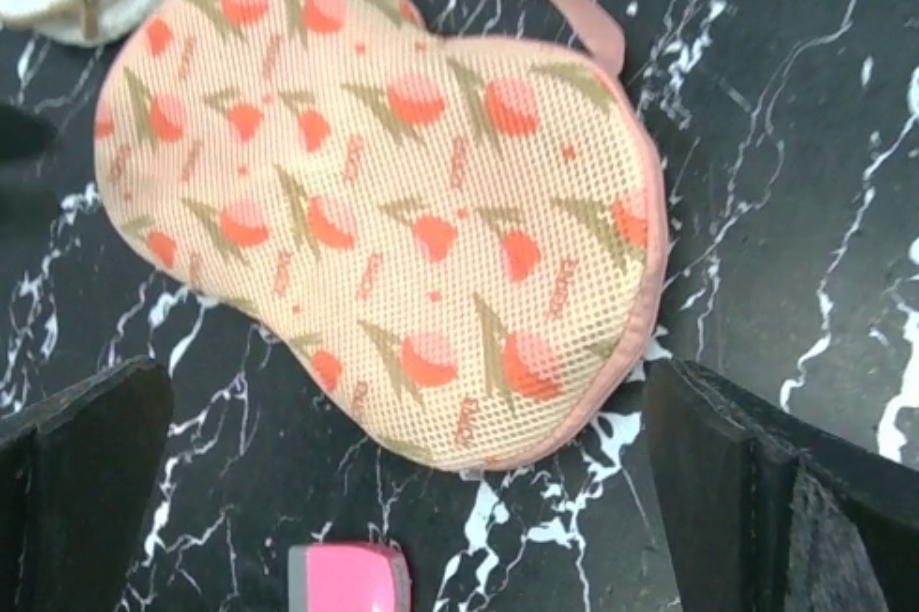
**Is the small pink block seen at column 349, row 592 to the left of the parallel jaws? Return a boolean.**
true

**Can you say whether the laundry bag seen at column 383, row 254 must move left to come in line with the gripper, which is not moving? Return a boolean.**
false

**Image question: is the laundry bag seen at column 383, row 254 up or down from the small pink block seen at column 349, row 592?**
up

